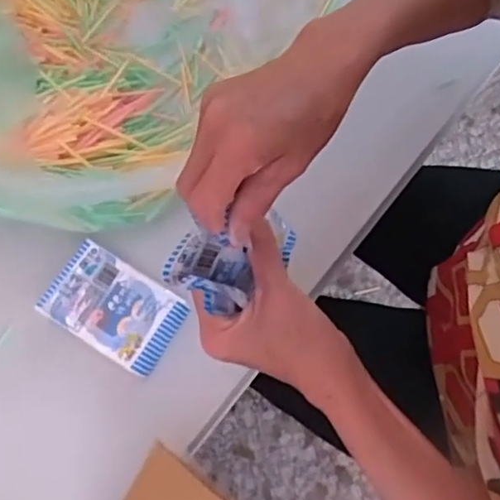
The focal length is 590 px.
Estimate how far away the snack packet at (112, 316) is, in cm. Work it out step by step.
Endpoints: (60, 273), (170, 344)
True span ≈ 10.7 cm
Span in the image = √((170 - 60)² + (344 - 273)²) = 131 px
Distance from the camera = focal length × true span / span in the image = 590 × 10.7 / 131 = 48.2 cm
